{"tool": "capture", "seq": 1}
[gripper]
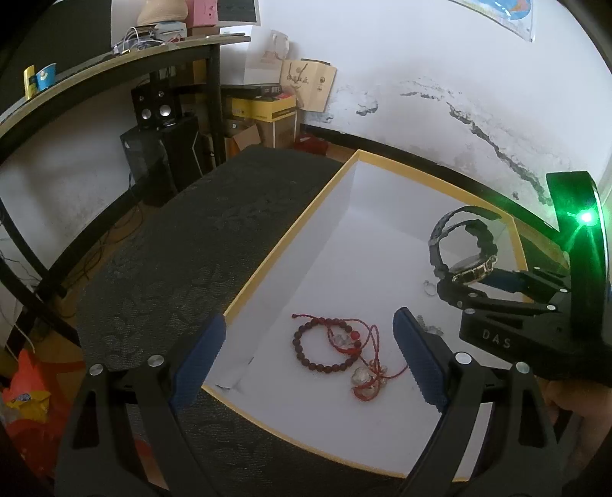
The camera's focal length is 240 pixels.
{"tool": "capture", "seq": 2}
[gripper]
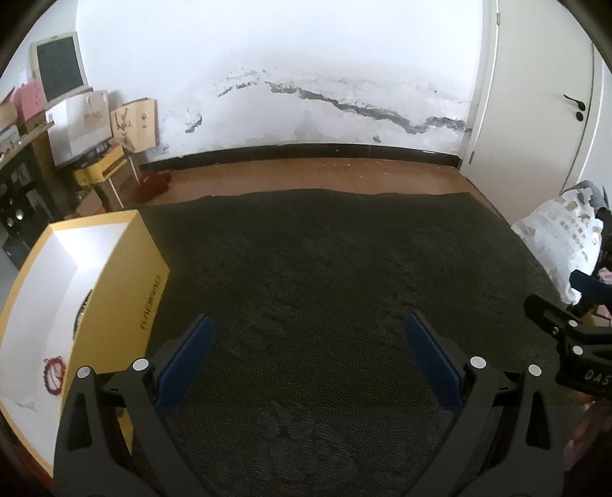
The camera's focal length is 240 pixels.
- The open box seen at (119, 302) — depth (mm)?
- 171mm
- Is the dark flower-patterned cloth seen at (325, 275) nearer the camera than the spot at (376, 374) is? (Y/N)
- N
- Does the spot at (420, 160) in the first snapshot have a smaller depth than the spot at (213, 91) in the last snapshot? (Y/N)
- N
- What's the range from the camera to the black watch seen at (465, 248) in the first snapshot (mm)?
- 292mm
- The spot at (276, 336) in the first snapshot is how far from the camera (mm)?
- 224mm
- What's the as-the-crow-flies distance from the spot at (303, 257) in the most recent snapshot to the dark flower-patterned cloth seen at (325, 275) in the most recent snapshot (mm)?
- 41mm
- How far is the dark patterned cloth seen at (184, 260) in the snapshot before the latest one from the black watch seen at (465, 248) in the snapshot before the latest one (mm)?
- 398mm
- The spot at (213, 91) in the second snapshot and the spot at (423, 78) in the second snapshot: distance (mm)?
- 1350mm
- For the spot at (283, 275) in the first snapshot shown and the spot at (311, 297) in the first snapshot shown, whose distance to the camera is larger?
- the spot at (311, 297) in the first snapshot shown
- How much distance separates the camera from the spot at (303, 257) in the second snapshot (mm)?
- 313mm
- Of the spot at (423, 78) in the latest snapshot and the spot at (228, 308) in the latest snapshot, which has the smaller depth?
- the spot at (228, 308) in the latest snapshot
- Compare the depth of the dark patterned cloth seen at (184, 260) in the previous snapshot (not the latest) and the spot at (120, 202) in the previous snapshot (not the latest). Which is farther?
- the spot at (120, 202) in the previous snapshot (not the latest)
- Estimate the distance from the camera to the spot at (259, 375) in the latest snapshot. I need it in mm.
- 205mm
